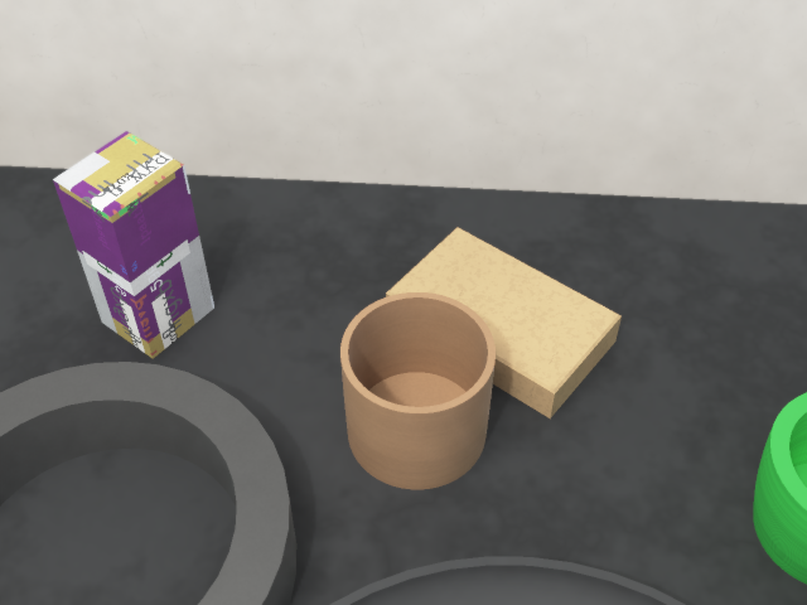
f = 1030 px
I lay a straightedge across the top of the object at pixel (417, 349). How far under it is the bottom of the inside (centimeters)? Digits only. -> 3.4
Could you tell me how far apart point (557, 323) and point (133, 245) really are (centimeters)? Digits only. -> 12.7
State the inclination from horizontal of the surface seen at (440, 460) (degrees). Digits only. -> 89
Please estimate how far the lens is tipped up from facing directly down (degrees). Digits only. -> 41
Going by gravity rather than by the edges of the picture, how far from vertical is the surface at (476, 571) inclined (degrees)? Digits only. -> 18
